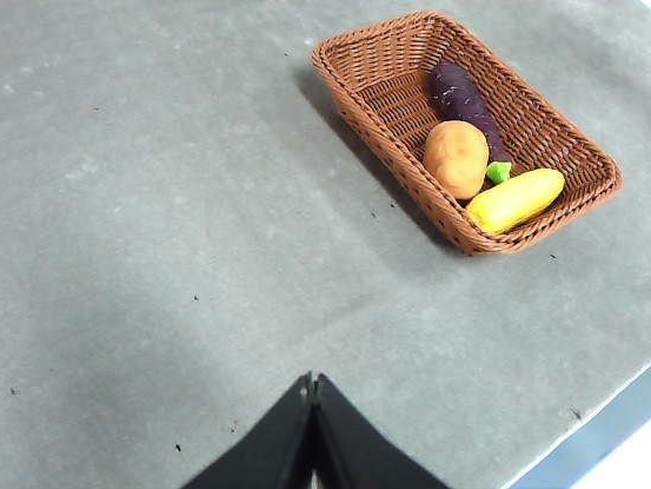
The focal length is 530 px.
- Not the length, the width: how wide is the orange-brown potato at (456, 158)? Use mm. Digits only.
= 58
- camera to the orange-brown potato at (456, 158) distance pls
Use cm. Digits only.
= 47.8
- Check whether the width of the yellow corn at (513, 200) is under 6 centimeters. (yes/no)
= Yes.
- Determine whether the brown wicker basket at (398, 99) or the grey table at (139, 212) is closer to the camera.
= grey table
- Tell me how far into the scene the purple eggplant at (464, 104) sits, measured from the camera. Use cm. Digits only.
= 54.9
